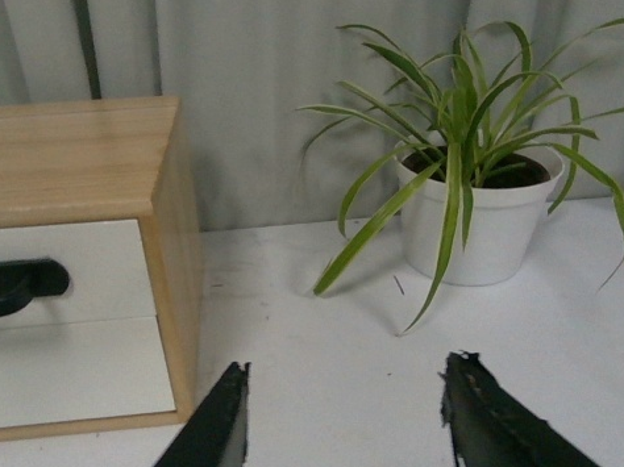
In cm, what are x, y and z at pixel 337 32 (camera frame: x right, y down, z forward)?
(2.8, -22.8, 60.2)

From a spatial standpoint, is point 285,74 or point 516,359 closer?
point 516,359

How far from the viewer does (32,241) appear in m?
0.33

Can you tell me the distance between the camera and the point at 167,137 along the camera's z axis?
16.94 inches

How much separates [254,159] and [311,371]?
295 millimetres

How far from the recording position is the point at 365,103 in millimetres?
653

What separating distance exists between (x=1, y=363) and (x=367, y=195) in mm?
476

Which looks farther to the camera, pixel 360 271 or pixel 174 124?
pixel 360 271

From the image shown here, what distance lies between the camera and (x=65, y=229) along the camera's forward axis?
0.32 meters

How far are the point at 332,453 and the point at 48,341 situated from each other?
0.23 m

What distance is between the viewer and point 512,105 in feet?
1.97

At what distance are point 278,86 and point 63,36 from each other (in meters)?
0.24

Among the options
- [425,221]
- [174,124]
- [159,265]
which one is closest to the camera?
[159,265]

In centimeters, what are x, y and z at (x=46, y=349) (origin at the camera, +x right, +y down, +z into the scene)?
(-19.5, 8.5, 37.1)

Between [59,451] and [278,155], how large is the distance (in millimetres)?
417

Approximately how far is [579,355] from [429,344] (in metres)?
0.14

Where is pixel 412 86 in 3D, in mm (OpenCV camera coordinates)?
(121, -178, 648)

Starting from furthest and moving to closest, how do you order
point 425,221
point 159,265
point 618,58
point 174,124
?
point 618,58, point 425,221, point 174,124, point 159,265

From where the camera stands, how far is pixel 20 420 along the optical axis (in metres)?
0.40

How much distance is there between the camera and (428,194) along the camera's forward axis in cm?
56.7

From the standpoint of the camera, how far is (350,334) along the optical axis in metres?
0.54

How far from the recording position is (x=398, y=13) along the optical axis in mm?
603

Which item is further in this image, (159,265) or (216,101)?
(216,101)
